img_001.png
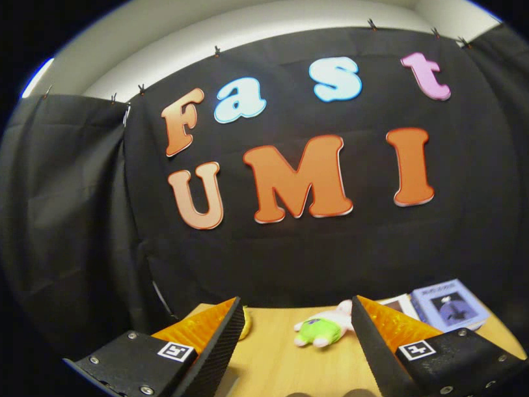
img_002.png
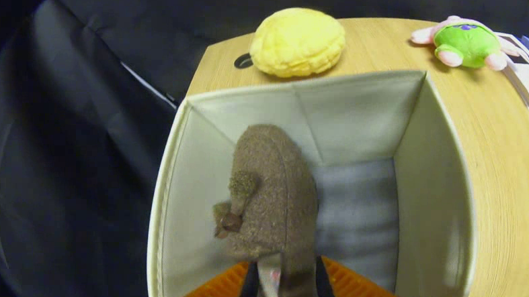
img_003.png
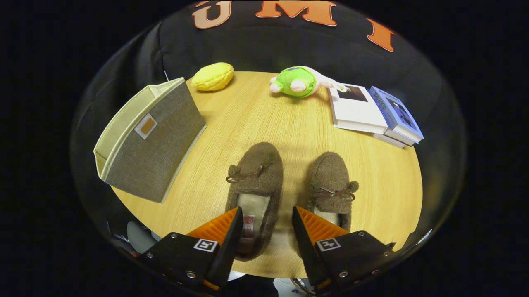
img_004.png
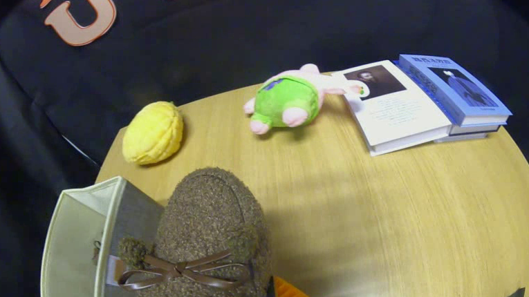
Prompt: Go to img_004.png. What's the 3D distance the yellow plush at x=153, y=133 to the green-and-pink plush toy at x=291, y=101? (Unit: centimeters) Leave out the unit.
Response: 29

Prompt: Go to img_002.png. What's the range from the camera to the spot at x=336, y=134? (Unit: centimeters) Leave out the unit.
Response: 19

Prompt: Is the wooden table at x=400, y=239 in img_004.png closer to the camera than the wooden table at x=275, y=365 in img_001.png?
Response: Yes

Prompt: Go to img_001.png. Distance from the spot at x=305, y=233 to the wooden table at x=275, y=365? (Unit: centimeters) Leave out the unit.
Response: 53

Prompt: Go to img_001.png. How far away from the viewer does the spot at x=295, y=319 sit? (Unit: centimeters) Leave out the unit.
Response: 63

